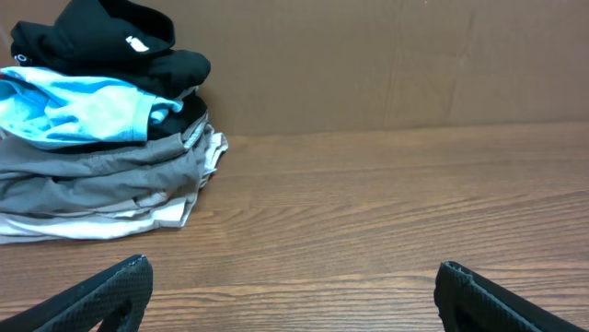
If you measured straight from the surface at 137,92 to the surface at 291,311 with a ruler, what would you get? 32.2 centimetres.
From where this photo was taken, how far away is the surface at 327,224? 37.9 centimetres.
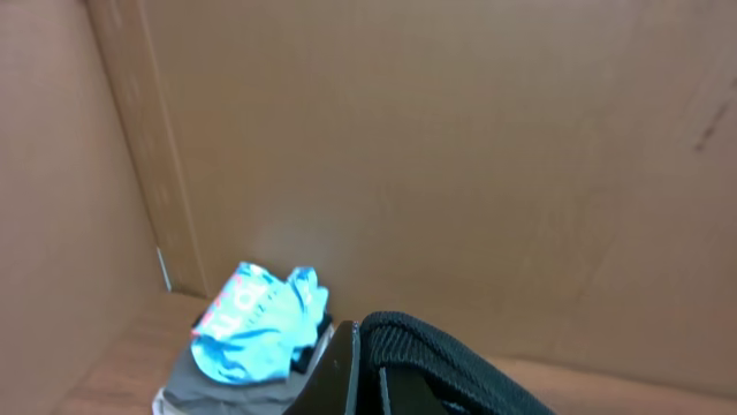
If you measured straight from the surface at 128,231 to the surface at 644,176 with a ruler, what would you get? 96.3 centimetres.
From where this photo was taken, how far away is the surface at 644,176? 60.4 centimetres.
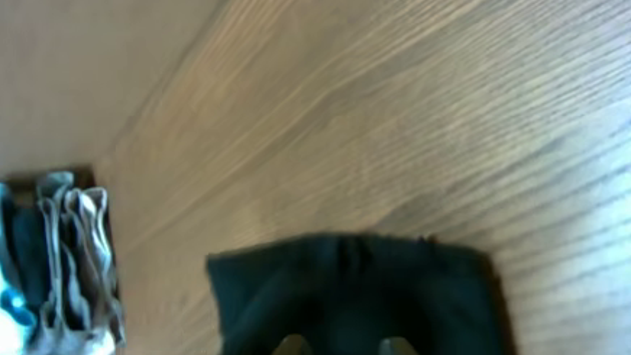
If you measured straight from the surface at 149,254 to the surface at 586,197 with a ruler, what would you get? 54.1 centimetres.
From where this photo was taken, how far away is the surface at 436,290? 28.5 centimetres.
